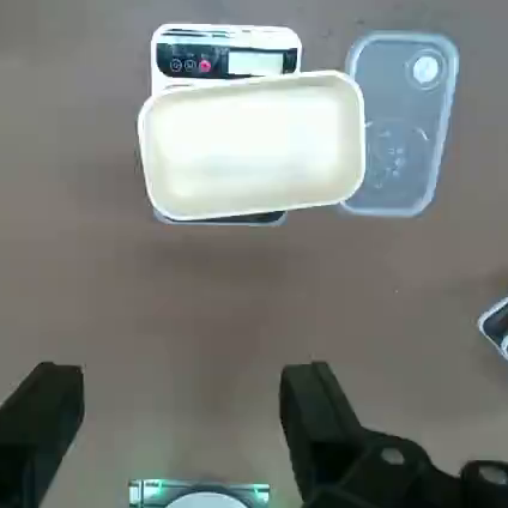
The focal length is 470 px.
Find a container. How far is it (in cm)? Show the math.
Location: (271, 143)
Endpoints: (141, 159), (363, 133)
Size in the image = √((363 - 141)² + (159 - 133)²) = 224 px
Physical size ≈ 19.8 cm
Distance = focal length × physical size / size in the image = 470 × 19.8 / 224 = 41.5 cm
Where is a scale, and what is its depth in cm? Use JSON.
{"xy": [191, 55], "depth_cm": 45.9}
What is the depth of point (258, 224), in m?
0.528
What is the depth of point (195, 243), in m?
0.537
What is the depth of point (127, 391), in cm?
59.9
